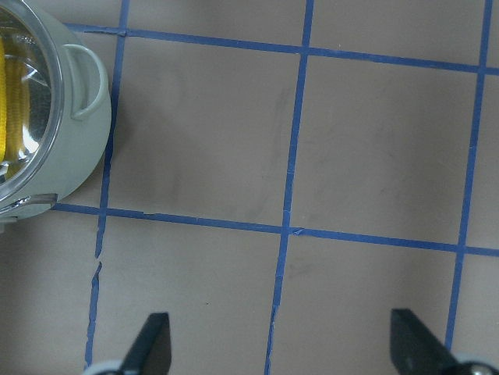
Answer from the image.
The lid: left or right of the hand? left
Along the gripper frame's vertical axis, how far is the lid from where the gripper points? 18.7 cm up
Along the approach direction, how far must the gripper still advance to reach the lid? around 29.0 cm
